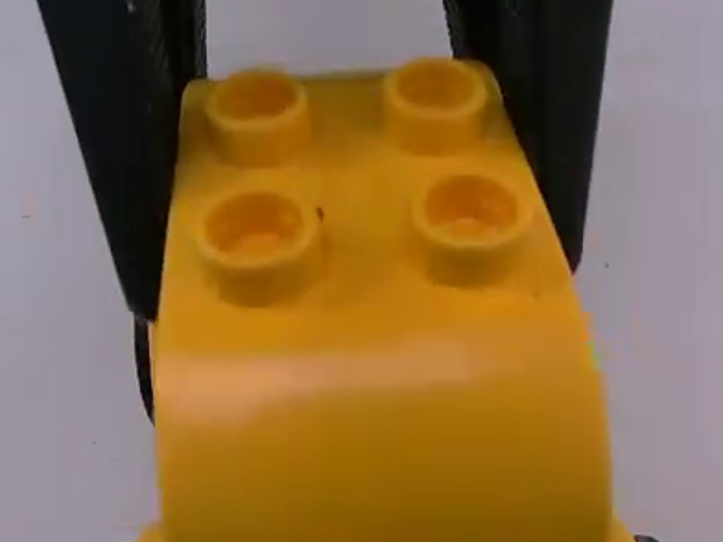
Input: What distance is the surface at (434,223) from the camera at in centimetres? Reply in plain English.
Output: The surface at (434,223) sits about 6.1cm away.
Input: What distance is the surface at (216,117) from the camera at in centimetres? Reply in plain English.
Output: The surface at (216,117) sits about 6.8cm away.
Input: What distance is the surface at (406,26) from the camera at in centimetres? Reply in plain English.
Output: The surface at (406,26) sits about 19.8cm away.
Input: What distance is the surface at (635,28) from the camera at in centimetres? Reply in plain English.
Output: The surface at (635,28) sits about 19.8cm away.
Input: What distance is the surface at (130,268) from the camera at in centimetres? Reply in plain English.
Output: The surface at (130,268) sits about 6.9cm away.
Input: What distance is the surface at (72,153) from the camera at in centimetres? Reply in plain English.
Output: The surface at (72,153) sits about 16.7cm away.
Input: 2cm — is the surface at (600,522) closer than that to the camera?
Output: No
